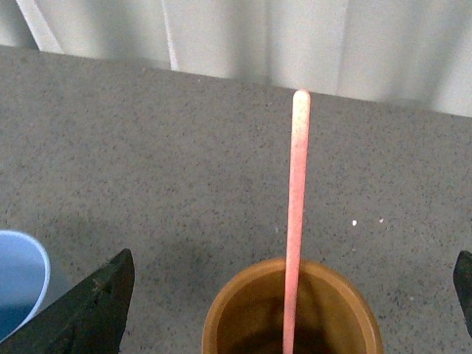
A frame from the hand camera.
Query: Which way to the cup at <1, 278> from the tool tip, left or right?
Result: left
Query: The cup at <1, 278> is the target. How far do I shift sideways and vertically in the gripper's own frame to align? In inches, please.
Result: left by 7.0 inches, then down by 4.7 inches
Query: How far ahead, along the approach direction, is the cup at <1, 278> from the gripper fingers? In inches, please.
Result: 4.4 inches
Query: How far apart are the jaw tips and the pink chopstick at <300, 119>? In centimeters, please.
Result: 7.5 centimeters
